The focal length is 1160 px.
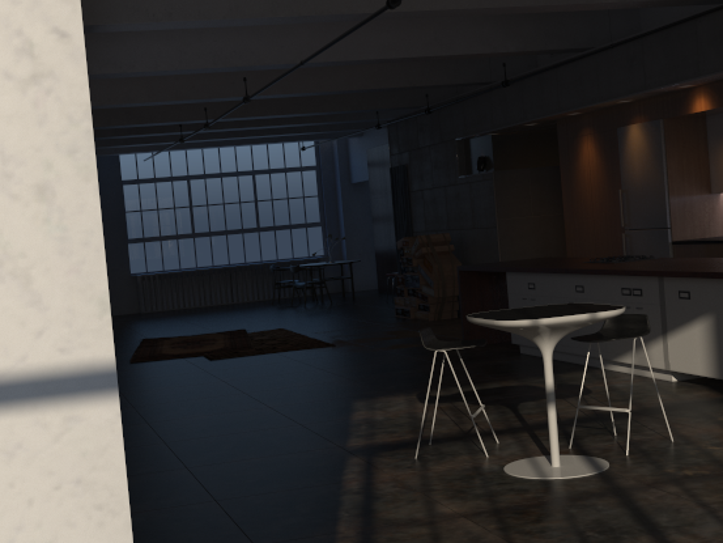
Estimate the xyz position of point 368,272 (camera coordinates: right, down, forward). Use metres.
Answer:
(0.14, 0.03, 27.03)

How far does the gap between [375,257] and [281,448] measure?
56.6 ft

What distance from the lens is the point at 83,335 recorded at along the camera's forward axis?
140 centimetres

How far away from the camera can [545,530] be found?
5.68m

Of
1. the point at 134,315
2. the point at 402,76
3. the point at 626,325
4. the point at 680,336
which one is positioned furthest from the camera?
the point at 134,315

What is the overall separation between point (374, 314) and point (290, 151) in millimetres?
8285

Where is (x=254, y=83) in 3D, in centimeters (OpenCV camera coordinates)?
(-151, -263, 1617)

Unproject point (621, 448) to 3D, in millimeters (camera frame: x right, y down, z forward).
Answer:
(1650, 1123, 7448)

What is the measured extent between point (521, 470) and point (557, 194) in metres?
10.5

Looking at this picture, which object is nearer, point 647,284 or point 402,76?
point 647,284

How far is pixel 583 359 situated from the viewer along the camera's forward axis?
11.4 metres

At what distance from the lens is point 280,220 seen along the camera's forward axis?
26.9 meters

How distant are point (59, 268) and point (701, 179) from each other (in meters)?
12.9

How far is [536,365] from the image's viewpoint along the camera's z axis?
1164 cm

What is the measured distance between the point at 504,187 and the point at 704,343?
7.71m

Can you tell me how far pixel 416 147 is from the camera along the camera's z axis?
64.4ft

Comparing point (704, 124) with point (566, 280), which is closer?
point (566, 280)

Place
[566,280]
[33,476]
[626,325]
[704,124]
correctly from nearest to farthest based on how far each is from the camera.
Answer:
[33,476] → [626,325] → [566,280] → [704,124]

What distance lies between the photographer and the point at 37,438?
1383mm

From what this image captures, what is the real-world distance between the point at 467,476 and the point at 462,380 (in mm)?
4108

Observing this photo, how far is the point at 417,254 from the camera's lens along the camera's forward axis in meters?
17.8

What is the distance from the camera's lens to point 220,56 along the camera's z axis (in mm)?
13109

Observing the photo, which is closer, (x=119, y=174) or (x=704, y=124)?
(x=704, y=124)
